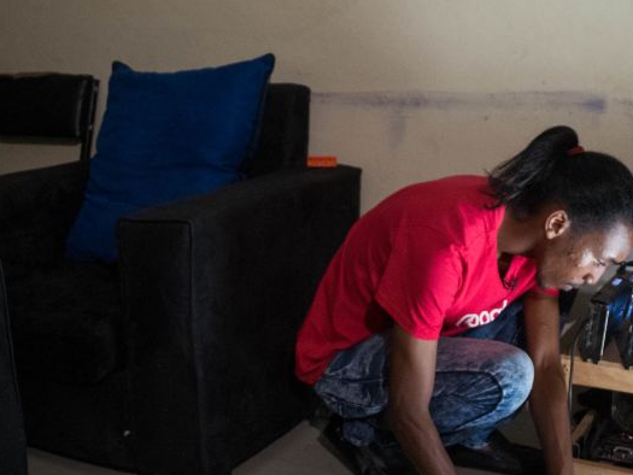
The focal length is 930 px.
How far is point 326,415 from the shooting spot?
2.31 m

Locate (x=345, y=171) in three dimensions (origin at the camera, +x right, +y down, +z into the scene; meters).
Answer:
(0.07, -0.16, 2.33)

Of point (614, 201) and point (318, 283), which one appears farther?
point (318, 283)

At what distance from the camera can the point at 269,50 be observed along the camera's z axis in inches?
99.8

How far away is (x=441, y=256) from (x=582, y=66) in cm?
80

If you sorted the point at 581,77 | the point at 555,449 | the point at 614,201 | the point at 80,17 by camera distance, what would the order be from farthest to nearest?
the point at 80,17, the point at 581,77, the point at 555,449, the point at 614,201

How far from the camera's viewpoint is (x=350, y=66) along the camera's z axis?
2417 millimetres

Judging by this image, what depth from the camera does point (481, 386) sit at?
1830 millimetres

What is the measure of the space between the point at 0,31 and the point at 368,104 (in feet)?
4.45

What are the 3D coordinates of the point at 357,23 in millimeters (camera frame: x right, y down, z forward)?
(104, -545, 2383)

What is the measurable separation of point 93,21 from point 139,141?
2.34 ft

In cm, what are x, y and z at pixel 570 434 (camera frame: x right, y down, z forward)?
(49, 38, 185)

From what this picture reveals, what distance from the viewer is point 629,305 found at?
1.88m

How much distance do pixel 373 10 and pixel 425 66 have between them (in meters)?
0.20

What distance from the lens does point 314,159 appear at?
2.42 metres

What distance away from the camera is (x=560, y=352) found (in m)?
1.89

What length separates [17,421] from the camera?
1.64 metres

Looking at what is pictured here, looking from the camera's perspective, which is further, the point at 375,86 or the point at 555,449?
the point at 375,86

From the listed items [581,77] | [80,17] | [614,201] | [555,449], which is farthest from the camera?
[80,17]

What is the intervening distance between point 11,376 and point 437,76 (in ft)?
4.11

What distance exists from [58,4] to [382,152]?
46.4 inches

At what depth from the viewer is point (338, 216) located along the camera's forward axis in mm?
2292

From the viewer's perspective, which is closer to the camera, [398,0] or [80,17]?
[398,0]
